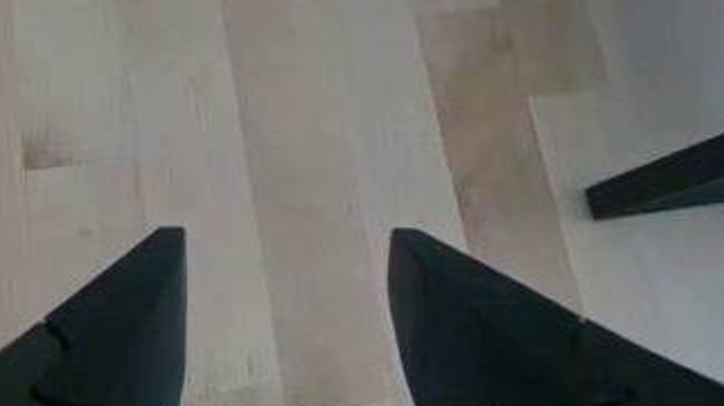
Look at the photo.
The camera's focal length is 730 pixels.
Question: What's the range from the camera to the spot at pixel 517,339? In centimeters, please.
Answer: Approx. 7.6 cm.

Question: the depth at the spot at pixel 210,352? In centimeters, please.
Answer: Approx. 29.8 cm.

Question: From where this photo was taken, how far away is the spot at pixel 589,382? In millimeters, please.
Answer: Approx. 69 mm.

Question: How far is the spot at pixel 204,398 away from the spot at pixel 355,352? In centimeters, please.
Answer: Approx. 6.6 cm.

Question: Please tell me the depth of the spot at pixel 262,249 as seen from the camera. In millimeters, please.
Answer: Approx. 313 mm.

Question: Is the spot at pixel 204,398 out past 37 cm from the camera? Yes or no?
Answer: No.

